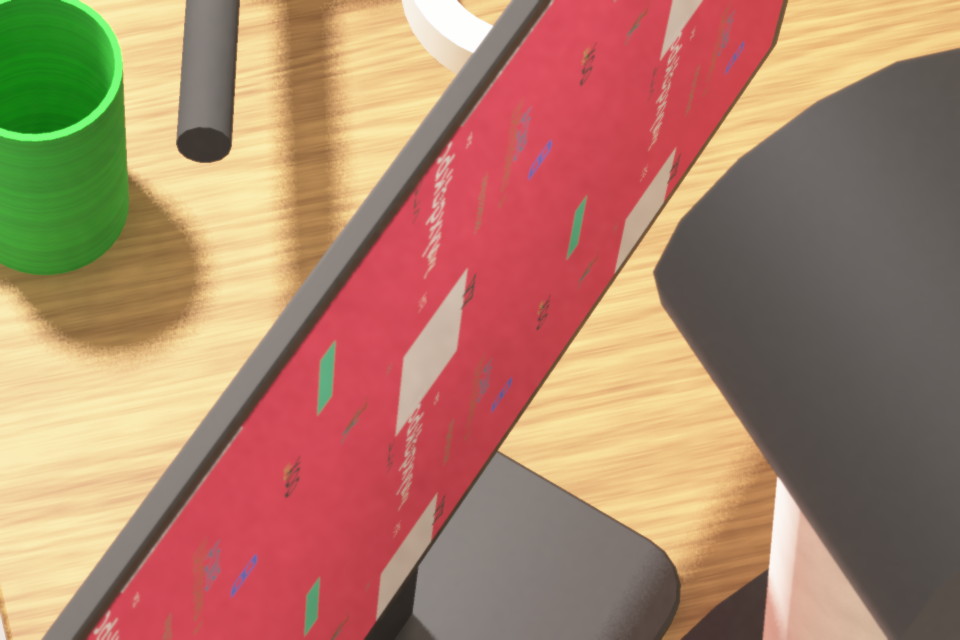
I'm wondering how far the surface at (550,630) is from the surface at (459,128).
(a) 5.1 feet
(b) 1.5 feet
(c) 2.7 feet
b
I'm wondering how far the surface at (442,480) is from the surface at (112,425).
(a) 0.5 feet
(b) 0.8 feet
b
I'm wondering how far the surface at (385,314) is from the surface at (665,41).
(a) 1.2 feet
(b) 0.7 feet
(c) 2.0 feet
b
